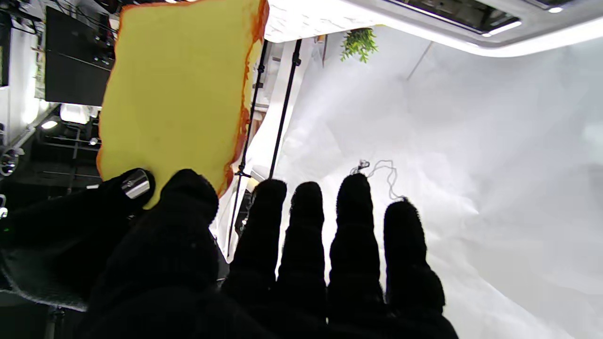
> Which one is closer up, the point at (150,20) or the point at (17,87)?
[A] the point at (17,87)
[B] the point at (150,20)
B
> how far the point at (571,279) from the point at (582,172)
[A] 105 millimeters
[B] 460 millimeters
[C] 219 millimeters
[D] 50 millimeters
C
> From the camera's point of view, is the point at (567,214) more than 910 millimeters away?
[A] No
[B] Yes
A
